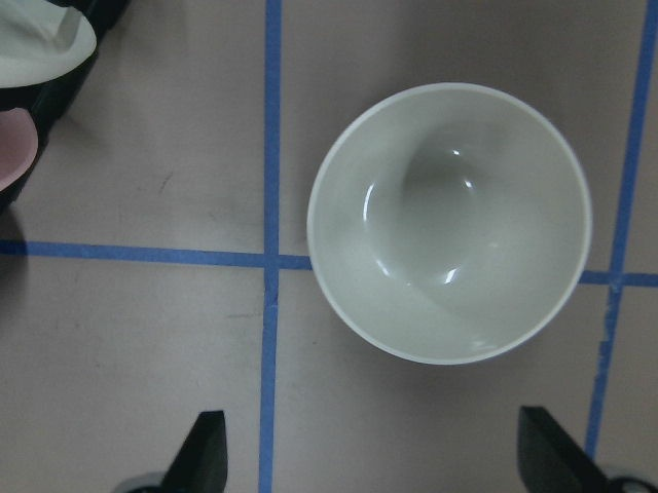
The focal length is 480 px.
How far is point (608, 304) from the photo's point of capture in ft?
1.057

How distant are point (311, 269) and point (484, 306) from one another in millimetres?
113

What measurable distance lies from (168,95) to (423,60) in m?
0.157

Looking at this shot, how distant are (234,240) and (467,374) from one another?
0.184 metres

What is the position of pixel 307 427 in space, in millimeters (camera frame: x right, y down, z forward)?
(-18, 129, 336)

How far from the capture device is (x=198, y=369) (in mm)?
325

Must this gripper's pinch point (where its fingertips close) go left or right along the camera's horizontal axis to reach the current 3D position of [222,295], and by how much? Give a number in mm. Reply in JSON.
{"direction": "left", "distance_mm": 85}

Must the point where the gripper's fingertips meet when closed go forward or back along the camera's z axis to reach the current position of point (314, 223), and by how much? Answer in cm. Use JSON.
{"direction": "forward", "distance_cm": 8.9}

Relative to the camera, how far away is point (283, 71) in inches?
11.35

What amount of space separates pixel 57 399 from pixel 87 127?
0.187 metres

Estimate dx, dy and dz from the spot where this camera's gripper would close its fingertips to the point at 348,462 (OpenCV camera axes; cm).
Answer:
(-0.1, 9.8, 18.1)

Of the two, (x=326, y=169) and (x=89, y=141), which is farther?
(x=89, y=141)

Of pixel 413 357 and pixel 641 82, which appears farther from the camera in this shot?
pixel 641 82

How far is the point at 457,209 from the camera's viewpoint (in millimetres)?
307

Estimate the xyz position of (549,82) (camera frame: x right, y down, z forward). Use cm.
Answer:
(13.3, -10.0, 29.2)

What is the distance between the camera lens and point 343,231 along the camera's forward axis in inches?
11.90

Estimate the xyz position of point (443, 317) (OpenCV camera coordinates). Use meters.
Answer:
(0.071, 0.046, 0.305)

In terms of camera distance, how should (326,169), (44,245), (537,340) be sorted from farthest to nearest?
(537,340) > (44,245) > (326,169)

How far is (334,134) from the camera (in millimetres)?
296

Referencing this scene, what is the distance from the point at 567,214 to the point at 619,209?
0.068 metres

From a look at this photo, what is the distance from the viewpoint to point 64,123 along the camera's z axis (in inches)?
11.49

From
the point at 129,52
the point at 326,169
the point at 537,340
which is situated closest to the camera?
the point at 326,169

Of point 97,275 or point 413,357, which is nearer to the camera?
point 413,357

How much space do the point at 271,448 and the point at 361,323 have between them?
0.139 metres

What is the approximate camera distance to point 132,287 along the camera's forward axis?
313mm

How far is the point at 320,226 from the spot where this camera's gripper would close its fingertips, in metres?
0.122

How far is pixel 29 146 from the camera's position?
26.2 centimetres
